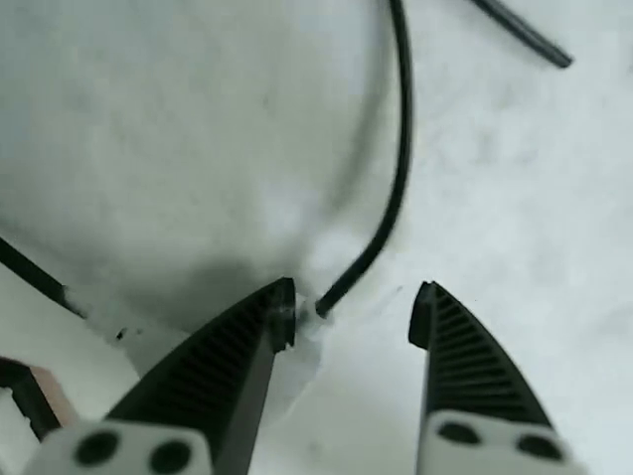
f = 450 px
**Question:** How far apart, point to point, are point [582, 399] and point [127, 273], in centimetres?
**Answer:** roughly 16.5cm

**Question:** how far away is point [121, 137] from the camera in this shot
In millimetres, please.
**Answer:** roughly 119mm

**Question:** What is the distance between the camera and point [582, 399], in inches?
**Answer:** roughly 6.6in

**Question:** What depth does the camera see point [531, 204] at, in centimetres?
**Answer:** roughly 12.8cm

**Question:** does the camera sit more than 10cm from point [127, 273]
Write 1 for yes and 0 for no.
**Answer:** 1

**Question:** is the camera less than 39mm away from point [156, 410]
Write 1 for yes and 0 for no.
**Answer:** 0

